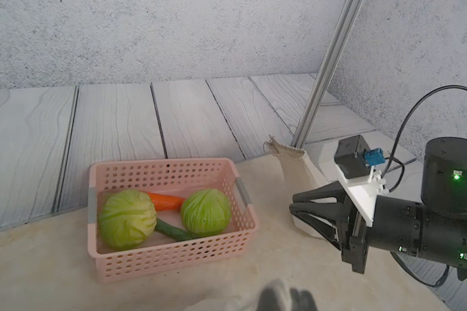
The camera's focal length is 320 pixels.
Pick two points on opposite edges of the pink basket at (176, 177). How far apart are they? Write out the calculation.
True size ≈ 21.1 cm
Opposite edges: (169, 159), (174, 268)
Apparent size = √((174 − 169)² + (268 − 159)²) = 109 px
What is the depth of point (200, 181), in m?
0.74
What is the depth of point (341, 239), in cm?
35.1
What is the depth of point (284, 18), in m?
0.78
